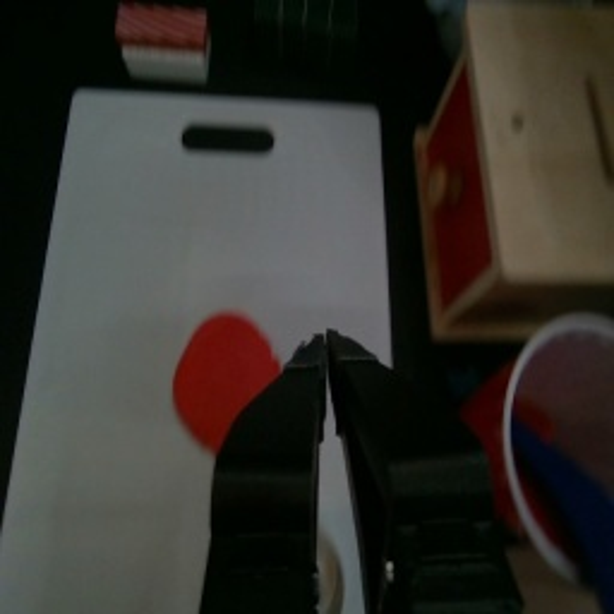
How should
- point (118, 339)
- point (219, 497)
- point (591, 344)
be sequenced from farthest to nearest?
point (118, 339) > point (591, 344) > point (219, 497)

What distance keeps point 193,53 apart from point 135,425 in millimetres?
241

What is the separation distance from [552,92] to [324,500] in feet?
0.842

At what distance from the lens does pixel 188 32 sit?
0.326 meters

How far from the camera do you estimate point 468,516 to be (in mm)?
71

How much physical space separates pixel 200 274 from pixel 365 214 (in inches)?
5.74

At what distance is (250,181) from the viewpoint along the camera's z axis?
0.327 m

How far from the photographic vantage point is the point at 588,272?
0.214 m

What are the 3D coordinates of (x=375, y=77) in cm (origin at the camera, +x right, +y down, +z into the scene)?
(6.6, -16.6, 36.2)

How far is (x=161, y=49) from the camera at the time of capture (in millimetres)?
329

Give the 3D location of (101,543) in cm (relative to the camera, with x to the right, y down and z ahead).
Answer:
(-14.2, 12.2, 25.7)

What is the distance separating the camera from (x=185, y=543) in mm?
261

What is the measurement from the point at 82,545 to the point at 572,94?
0.396m

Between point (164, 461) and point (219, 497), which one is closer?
point (219, 497)

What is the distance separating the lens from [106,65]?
34.1 centimetres

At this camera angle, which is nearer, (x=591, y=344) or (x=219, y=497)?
(x=219, y=497)

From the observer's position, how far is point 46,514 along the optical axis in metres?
0.258

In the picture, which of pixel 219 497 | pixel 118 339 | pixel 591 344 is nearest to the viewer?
pixel 219 497

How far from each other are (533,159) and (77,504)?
0.346 metres

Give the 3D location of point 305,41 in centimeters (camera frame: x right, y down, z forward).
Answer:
(-0.1, -18.2, 34.2)

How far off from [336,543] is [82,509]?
18.0 centimetres

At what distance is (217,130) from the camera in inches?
13.19

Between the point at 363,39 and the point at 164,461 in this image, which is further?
the point at 363,39
